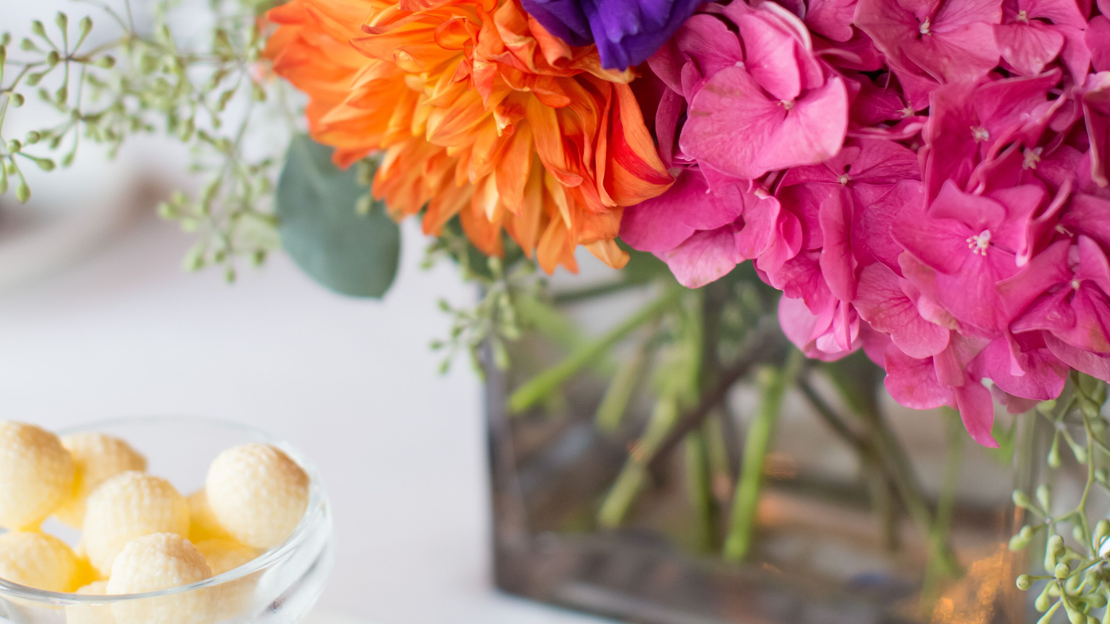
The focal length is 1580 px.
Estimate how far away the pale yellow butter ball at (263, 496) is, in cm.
38.8
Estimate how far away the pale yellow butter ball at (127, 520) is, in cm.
38.0
